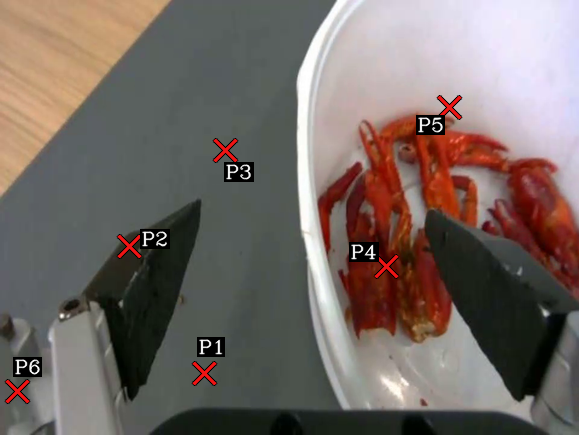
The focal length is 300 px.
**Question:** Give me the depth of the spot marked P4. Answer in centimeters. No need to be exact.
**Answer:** Somewhere near 16cm.

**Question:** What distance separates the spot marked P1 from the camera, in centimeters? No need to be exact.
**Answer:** I'd estimate 17cm.

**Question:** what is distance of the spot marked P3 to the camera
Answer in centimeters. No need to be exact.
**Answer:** I'd say 22cm.

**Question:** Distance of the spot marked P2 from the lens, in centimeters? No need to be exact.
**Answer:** Roughly 9cm from the viewpoint.

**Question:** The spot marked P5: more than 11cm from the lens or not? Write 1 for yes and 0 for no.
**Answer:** 1

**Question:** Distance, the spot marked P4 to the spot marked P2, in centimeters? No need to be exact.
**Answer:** It's about 12cm.

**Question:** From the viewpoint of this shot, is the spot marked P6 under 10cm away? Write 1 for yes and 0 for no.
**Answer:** 1

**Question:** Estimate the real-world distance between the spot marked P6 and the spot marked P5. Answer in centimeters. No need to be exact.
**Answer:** That's roughly 25cm.

